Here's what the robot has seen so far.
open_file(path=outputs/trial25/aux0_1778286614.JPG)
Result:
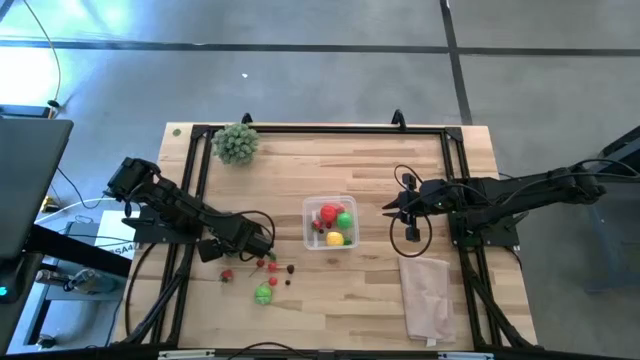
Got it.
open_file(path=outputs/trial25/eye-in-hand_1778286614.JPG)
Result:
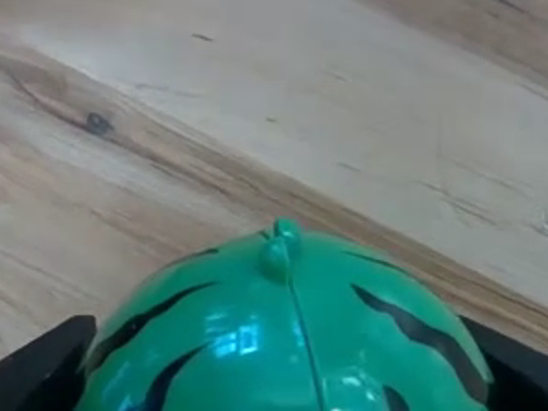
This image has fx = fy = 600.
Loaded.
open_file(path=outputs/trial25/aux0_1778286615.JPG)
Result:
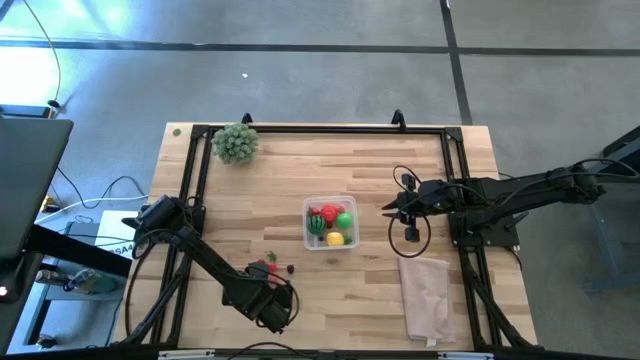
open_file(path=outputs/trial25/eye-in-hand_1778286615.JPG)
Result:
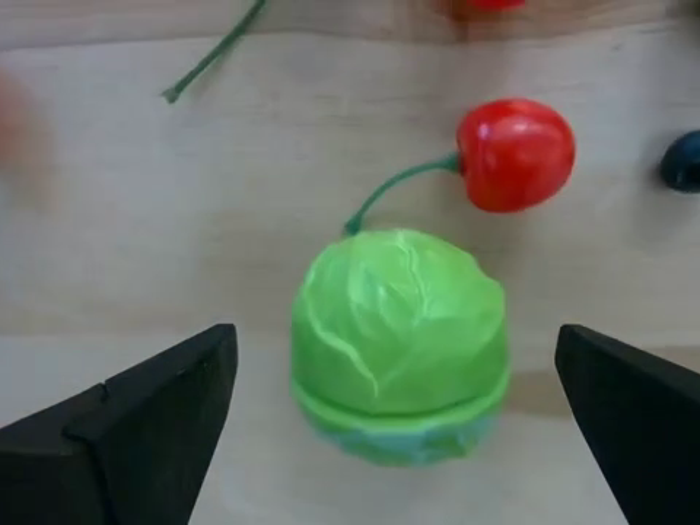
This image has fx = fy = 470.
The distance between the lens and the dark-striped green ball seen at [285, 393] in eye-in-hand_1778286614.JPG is sixty-five millimetres.
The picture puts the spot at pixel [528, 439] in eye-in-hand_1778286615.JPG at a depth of one hundred thirty-eight millimetres.
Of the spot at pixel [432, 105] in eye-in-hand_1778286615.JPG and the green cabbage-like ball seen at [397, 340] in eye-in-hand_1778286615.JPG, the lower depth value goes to the green cabbage-like ball seen at [397, 340] in eye-in-hand_1778286615.JPG.
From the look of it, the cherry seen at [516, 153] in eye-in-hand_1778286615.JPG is ninety-eight millimetres from the camera.
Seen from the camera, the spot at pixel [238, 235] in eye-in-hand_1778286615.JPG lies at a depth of one hundred twenty-seven millimetres.
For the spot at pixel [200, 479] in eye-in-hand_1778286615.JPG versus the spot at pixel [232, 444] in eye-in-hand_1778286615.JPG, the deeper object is the spot at pixel [232, 444] in eye-in-hand_1778286615.JPG.
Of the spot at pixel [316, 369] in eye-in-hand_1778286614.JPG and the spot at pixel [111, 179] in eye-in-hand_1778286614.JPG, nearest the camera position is the spot at pixel [316, 369] in eye-in-hand_1778286614.JPG.
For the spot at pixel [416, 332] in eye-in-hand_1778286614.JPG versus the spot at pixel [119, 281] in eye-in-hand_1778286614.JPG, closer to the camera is the spot at pixel [416, 332] in eye-in-hand_1778286614.JPG.
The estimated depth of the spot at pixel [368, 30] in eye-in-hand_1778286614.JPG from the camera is one hundred six millimetres.
